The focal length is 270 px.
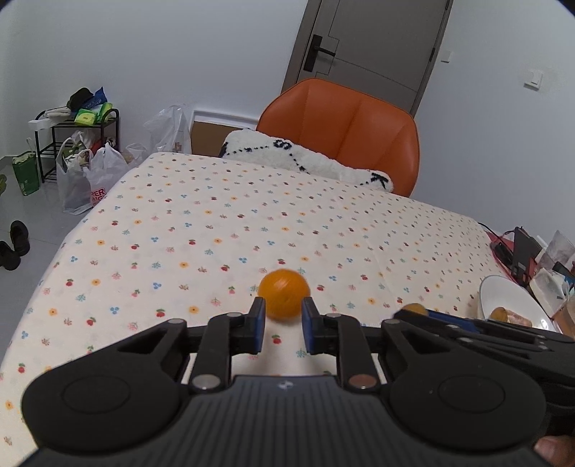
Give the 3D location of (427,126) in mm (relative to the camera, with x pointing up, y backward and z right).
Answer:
(709, -1385, 882)

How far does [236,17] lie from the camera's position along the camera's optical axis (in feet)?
3.57

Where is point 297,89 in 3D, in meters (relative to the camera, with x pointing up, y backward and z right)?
(0.451, -0.712, 0.037)

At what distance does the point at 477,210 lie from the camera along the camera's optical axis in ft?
3.29

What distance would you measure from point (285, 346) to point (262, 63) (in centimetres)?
155.6

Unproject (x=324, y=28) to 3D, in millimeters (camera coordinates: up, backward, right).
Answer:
(1204, -1158, 223)

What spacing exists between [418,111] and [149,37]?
175.3cm

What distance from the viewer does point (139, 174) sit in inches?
12.58

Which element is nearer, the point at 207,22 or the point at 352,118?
the point at 352,118

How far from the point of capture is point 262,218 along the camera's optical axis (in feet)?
1.02

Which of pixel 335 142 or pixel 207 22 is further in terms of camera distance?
pixel 207 22

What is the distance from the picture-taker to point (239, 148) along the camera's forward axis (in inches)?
26.68

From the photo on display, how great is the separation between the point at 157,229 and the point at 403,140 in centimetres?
66.8

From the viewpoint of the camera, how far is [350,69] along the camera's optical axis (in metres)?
1.33

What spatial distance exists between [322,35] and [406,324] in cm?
163.0

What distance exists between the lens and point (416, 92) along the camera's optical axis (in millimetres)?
1415

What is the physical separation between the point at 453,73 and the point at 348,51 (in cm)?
64.7

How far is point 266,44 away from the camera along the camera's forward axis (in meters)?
1.21

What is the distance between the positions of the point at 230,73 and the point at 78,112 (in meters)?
0.95

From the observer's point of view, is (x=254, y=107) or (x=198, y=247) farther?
(x=254, y=107)

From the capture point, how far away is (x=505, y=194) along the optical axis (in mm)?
838

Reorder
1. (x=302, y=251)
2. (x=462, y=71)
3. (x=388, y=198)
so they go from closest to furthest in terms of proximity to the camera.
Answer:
(x=302, y=251), (x=388, y=198), (x=462, y=71)

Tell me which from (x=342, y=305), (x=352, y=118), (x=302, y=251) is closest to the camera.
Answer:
(x=342, y=305)
